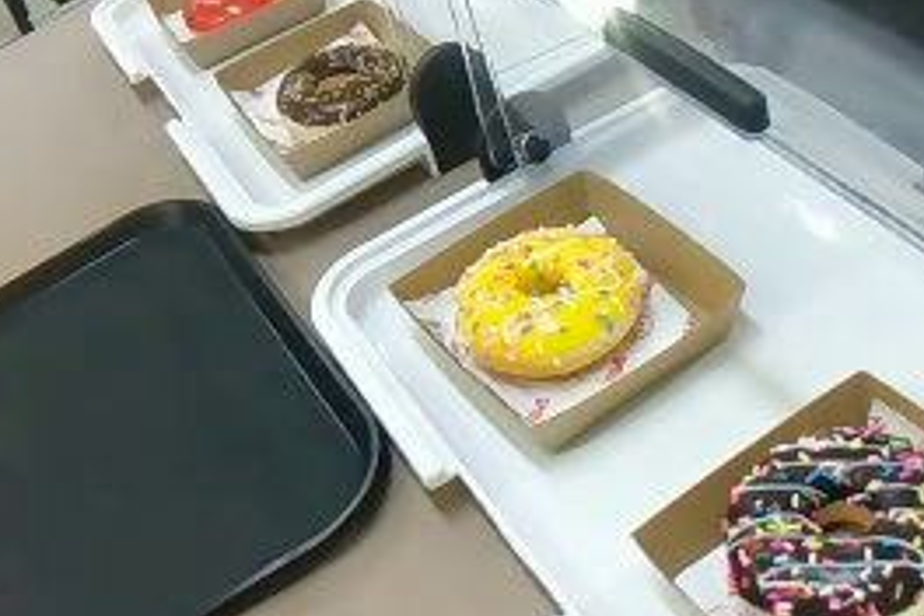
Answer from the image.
Would tapping the black tray at pixel (124, 435) from the right move it closer to the middle of the image?

No

Would a hand coming straight in from the right edge of the frame pass the sprinkled chocolate donut at pixel (848, 519)'s horizontal position before reaching the yellow donut at pixel (551, 295)'s?

Yes

Making a two-panel strip of the sprinkled chocolate donut at pixel (848, 519) and the yellow donut at pixel (551, 295) arranged as they are in the photo, which panel goes on the left, the sprinkled chocolate donut at pixel (848, 519) or the yellow donut at pixel (551, 295)?

The yellow donut

In a depth map where nearer surfaces are rendered brighter, which of the sprinkled chocolate donut at pixel (848, 519) or the dark sprinkled donut at pixel (341, 82) would appear darker?

The dark sprinkled donut

Treated as a south-up map, would the yellow donut at pixel (551, 295) lie to the south of the sprinkled chocolate donut at pixel (848, 519)?

Yes

Which side of the display case at pixel (652, 33) would you tap to send it away from the middle of the picture, left or right?

Left

